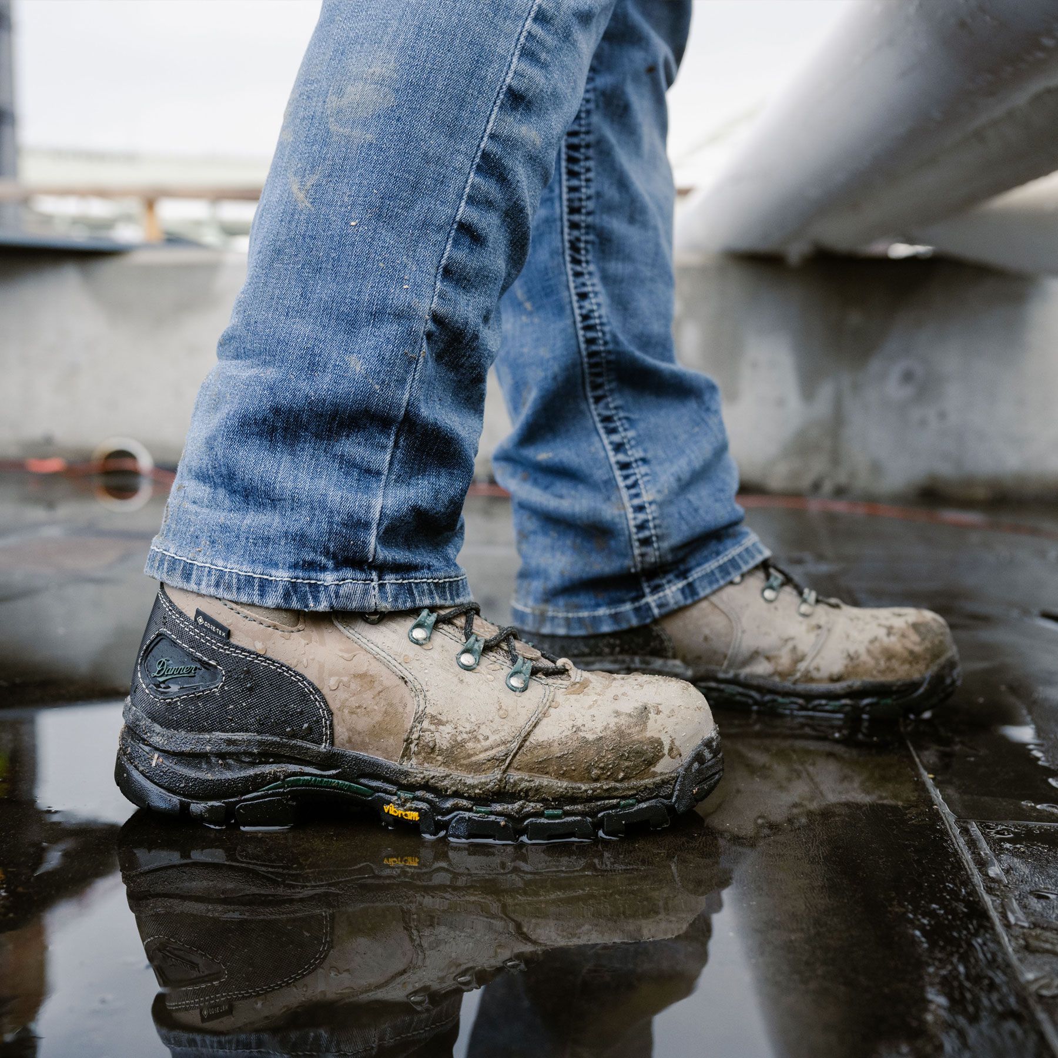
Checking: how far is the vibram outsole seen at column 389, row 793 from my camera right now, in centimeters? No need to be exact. 65 cm
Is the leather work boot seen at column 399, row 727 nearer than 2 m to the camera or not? Yes
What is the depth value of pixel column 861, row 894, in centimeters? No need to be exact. 59 cm
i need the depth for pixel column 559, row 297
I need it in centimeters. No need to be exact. 82 cm
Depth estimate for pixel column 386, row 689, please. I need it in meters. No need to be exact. 0.65 m
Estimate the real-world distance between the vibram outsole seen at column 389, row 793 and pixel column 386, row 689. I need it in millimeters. 53 mm
